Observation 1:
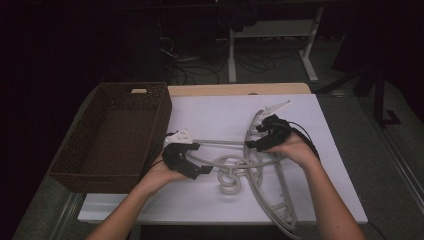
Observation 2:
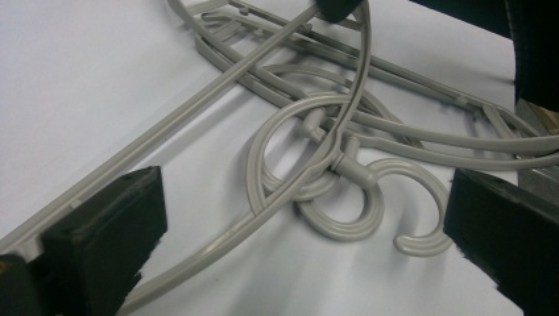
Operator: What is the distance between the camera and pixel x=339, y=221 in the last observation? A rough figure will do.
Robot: 8 inches.
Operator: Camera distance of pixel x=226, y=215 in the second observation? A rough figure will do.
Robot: 7 inches.
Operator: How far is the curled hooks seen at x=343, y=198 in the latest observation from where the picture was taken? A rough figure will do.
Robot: 8 inches.
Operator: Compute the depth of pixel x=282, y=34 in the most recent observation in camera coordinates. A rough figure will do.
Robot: 11 inches.
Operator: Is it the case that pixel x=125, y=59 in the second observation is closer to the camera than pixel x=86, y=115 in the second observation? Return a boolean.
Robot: False
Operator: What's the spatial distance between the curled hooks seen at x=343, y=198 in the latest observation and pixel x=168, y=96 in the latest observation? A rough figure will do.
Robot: 6 inches.
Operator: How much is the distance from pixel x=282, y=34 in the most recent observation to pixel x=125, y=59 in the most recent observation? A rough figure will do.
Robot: 6 inches.
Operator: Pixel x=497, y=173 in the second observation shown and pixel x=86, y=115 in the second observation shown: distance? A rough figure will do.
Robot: 13 inches.
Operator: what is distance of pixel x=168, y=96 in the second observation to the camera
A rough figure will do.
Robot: 9 inches.
